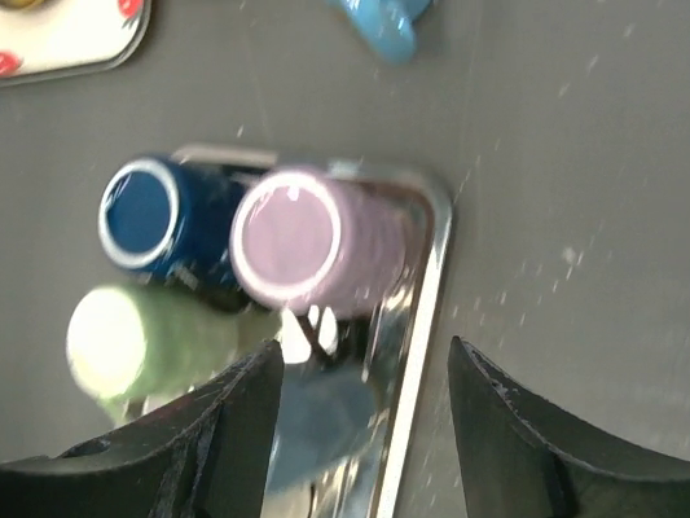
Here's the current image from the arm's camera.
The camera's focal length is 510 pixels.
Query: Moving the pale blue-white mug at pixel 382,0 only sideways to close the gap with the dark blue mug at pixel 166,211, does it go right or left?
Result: left
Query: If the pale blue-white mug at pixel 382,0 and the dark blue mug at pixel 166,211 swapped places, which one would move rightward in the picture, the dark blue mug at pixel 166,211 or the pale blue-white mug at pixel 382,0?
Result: the dark blue mug
